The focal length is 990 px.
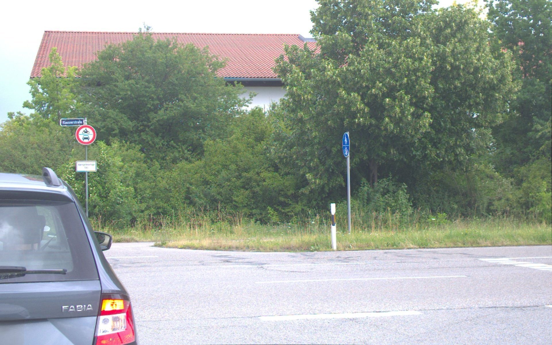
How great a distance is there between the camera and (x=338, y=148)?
30729mm

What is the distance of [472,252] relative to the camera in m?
20.0

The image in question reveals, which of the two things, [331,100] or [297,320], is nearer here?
[297,320]

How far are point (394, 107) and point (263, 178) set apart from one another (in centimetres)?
523

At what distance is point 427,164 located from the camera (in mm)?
30752

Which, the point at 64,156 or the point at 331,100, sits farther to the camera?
the point at 64,156

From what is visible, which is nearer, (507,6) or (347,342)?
(347,342)

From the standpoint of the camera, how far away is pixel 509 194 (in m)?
33.8

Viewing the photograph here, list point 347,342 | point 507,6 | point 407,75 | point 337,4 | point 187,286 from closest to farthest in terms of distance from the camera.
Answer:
point 347,342 < point 187,286 < point 407,75 < point 337,4 < point 507,6

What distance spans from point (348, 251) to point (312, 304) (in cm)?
990

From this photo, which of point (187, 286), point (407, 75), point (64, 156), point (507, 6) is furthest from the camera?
point (507, 6)

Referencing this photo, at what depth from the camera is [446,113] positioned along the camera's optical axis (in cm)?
3005

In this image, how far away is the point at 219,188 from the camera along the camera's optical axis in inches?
1269

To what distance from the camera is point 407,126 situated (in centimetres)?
2868

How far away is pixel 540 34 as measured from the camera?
37.8 metres

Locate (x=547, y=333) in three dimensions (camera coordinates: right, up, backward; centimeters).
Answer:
(243, -145, -874)

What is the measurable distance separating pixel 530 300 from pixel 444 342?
10.1ft

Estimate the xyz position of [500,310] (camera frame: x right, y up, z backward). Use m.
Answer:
(2.36, -1.47, -10.26)

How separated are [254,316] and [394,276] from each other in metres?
4.93

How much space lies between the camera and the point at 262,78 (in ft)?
149

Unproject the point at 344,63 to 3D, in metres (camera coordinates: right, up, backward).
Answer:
(2.15, 3.20, -29.99)

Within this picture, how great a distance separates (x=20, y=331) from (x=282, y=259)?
1512 centimetres

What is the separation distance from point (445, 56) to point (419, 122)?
2.14m
